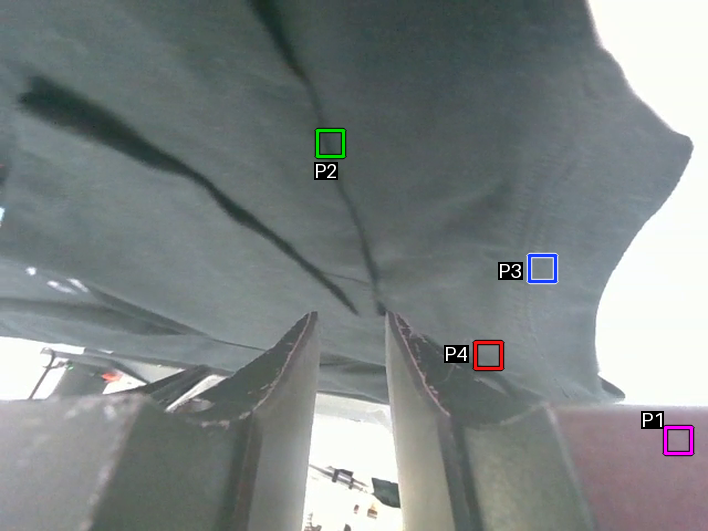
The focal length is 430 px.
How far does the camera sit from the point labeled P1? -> 3.2 centimeters
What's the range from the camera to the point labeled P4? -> 19.6 centimeters
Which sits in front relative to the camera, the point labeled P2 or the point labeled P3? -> The point labeled P2
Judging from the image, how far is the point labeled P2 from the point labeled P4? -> 13.0 centimeters
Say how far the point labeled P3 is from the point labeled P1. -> 10.7 centimeters
